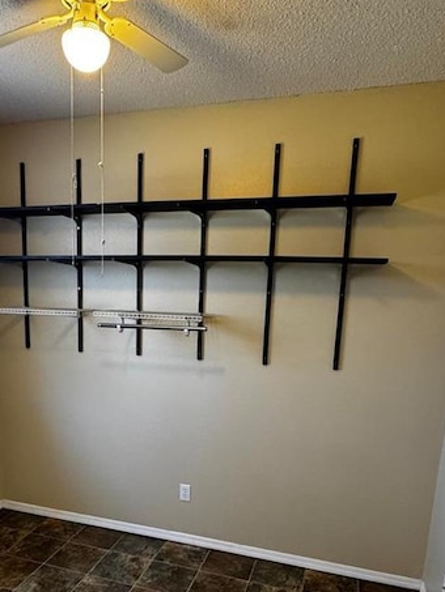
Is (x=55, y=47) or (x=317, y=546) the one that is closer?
(x=55, y=47)

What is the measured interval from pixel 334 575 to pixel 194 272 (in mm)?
2042

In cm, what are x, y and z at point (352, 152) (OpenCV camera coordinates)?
(66, -72, 290)

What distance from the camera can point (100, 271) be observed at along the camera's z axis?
3.17 meters

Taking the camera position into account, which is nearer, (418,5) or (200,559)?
(418,5)

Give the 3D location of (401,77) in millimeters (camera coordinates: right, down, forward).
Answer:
(839, -1020, 2774)

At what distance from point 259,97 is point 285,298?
1.10 meters

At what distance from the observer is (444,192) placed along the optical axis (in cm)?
280

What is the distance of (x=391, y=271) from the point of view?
2835mm

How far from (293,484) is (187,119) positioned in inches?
89.0

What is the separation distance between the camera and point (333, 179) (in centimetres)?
293

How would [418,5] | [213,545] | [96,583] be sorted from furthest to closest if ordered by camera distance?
[213,545] → [96,583] → [418,5]

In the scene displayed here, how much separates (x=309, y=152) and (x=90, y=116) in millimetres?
1353

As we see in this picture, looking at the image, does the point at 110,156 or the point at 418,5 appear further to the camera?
the point at 110,156

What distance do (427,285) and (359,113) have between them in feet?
3.20

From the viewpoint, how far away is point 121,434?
3137mm

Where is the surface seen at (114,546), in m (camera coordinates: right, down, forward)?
(-0.71, 1.66, 2.92)

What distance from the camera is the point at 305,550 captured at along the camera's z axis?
2.89 meters

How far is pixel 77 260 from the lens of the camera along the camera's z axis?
3.04m

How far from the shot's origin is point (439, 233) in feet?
9.19

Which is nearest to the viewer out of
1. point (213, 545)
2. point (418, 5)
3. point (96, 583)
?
point (418, 5)

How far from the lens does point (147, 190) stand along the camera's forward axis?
312 cm

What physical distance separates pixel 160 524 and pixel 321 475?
1137mm
